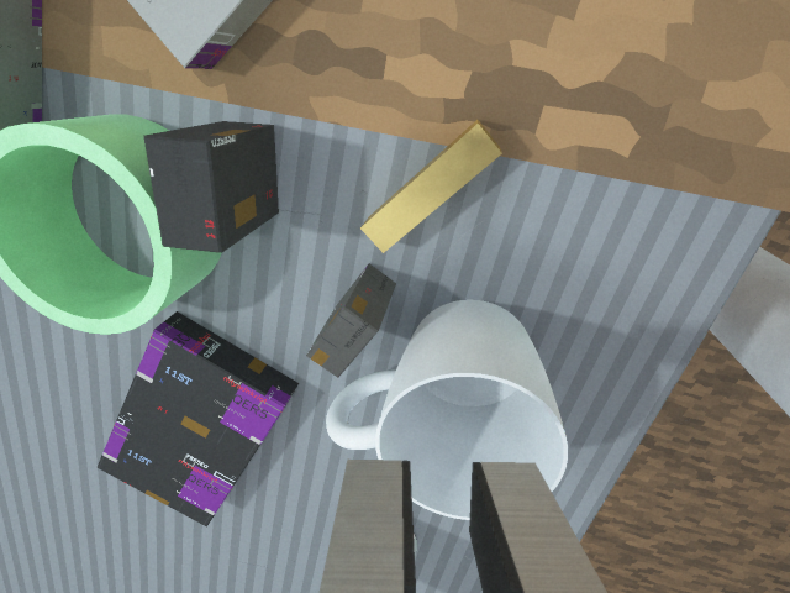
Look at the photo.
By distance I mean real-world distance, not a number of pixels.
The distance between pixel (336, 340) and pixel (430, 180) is 76mm.
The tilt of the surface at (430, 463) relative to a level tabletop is 87°.
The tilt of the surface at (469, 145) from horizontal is 0°.
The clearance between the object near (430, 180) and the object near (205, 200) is 44mm.
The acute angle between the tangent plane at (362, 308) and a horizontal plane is 90°.
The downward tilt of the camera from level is 63°.
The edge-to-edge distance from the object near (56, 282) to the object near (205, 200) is 4mm.
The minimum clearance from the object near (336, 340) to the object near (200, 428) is 56mm.
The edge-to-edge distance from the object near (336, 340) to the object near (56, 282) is 65mm.
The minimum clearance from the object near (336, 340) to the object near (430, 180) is 16mm.
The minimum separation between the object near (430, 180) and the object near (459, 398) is 40mm.
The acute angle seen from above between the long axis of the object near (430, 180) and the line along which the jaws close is 43°.
